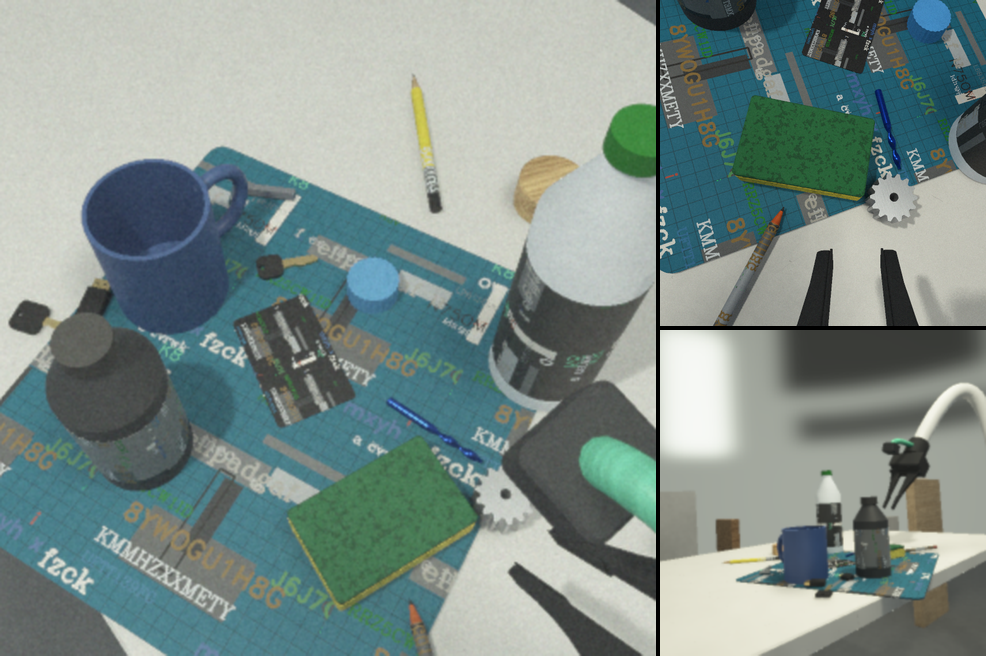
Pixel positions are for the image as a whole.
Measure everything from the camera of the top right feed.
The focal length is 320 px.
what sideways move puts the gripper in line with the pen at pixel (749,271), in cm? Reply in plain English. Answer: The lateral move that lines the hand up with the pen at pixel (749,271) is 7 centimetres to the left.
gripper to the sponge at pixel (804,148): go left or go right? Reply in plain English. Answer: Relative to the gripper, the sponge at pixel (804,148) is on the left.
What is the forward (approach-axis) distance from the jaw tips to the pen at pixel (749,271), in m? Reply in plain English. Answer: The fingertips would come level with the pen at pixel (749,271) after a forward move of 0.06 metres.
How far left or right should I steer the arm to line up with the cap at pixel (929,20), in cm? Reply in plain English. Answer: The horizontal offset in the image from the tool tip to the cap at pixel (929,20) is 6 centimetres to the right.
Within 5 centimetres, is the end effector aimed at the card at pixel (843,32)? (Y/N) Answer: N
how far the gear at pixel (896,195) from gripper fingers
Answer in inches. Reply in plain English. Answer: Measured at the fingertips, my distance to the gear at pixel (896,195) is 4 inches.
